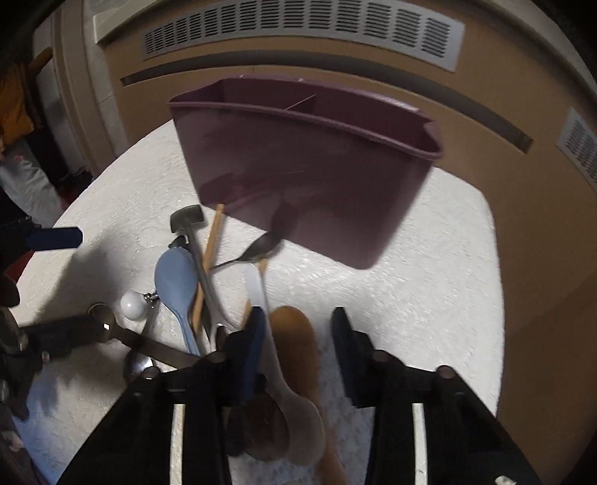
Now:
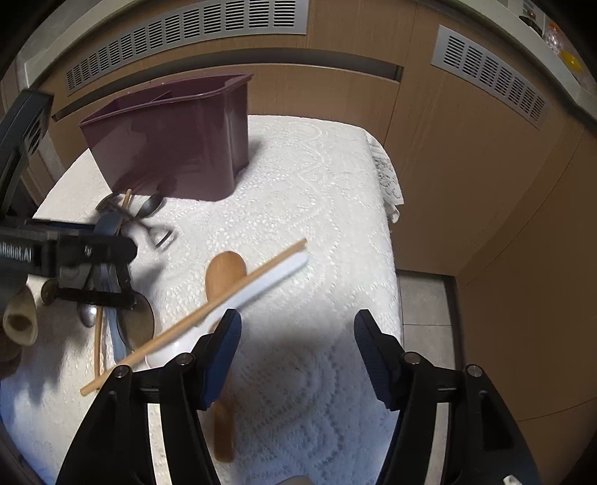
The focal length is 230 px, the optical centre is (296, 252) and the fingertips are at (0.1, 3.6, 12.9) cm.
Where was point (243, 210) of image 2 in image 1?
[392, 293]
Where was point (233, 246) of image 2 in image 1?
[383, 342]
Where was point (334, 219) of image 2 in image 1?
[471, 319]
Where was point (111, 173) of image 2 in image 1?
[201, 174]
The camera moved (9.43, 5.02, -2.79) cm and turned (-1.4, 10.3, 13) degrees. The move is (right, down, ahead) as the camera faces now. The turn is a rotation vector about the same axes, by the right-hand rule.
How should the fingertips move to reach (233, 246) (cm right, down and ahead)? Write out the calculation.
Same point in image 1: (383, 342)
Lens distortion: too large to triangulate
Depth ≈ 17.7 cm
Right of the camera ≈ -5.0 cm
Down from the camera ≈ -0.5 cm
Offset = (right, down, depth) − fingertips = (-5.0, -0.5, 17.7) − (0.1, 3.6, 12.9) = (-5.1, -4.1, 4.8) cm
If I closed now, would that point be between the fingertips? no
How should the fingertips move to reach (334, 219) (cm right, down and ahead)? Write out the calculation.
Same point in image 1: (471, 319)
Lens distortion: too large to triangulate
Depth ≈ 19.9 cm
Right of the camera = (x − centre x) × depth / focal length = (334 − 296) × 19.9 / 230 = 3.3 cm
Down from the camera = (y − centre y) × depth / focal length = (219 − 252) × 19.9 / 230 = -2.9 cm
Offset = (right, down, depth) − fingertips = (3.3, -2.9, 19.9) − (0.1, 3.6, 12.9) = (3.2, -6.5, 7.0) cm
If I closed now, would that point be between the fingertips? no
